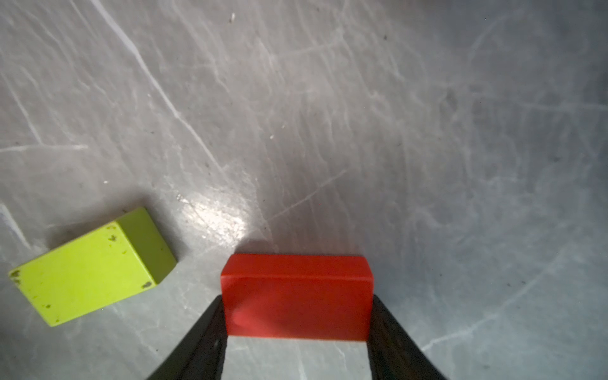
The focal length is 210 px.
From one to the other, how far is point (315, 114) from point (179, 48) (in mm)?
55

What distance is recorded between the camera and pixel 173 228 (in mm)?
98

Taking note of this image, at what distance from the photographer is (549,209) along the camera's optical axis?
86 millimetres

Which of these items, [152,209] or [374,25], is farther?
[152,209]

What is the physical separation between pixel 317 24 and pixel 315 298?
0.10 m

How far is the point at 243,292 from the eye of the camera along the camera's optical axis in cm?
8.6

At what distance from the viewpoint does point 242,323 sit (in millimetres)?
89

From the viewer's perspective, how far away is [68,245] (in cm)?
8.6

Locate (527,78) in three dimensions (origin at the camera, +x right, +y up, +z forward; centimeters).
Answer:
(8.1, 3.5, 7.5)

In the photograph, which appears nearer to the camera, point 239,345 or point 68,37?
point 68,37

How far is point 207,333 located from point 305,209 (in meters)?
0.05

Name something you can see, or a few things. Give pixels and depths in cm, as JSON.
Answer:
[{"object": "red block", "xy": [296, 296], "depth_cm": 8.5}]

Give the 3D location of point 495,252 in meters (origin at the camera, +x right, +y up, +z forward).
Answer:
(0.085, -0.027, 0.091)

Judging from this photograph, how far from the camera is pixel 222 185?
9.1cm

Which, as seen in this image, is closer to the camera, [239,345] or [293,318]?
[293,318]

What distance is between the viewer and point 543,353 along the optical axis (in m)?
0.10

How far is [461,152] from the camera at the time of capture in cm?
8.2

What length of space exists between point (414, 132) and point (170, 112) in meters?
0.10
